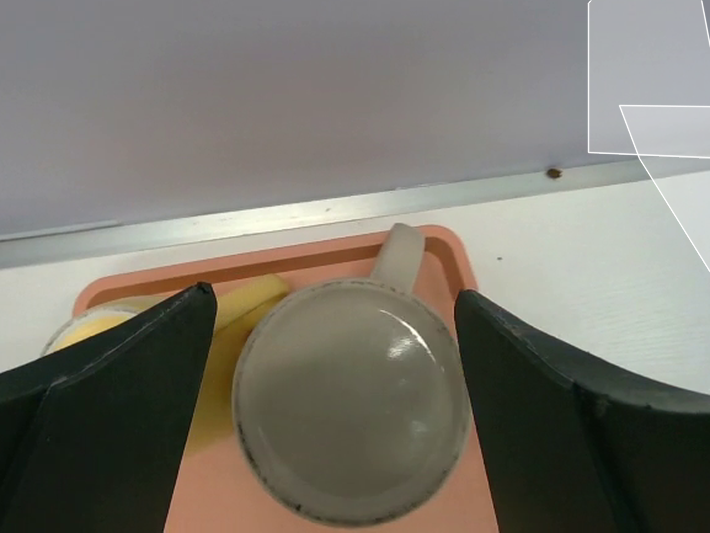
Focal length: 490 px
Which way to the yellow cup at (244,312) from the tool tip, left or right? left
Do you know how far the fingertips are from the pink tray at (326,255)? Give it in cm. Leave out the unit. 13.7
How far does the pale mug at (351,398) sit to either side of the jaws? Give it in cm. 0.6 to the right
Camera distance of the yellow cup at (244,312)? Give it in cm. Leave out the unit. 23.4
